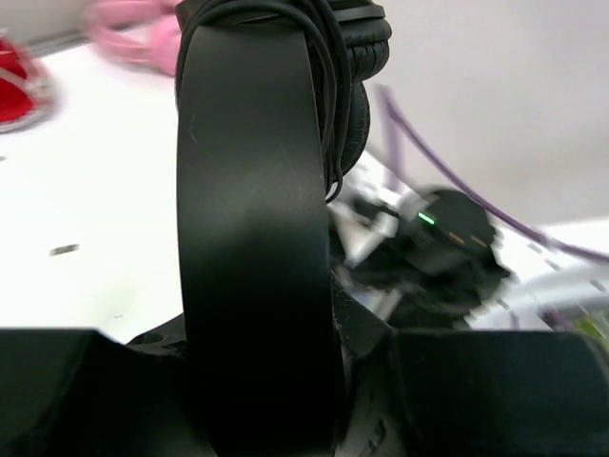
(1) How far from point (570, 143) is point (265, 143), in m? Return JSON.
Solution: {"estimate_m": 0.677}
(2) What's the camera depth reading for point (484, 240), in m? Return JSON.
Solution: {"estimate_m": 0.290}
(3) Please identify which of point (276, 244) and point (114, 152) is nearest the camera. Return JSON.
Solution: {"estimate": "point (276, 244)"}
(4) Going by depth from the camera, is point (265, 143) the nearer one relative to point (570, 143)? Return JSON.
Solution: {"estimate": true}
(5) What is the depth value of point (265, 239), in m? Return JSON.
Solution: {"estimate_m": 0.060}
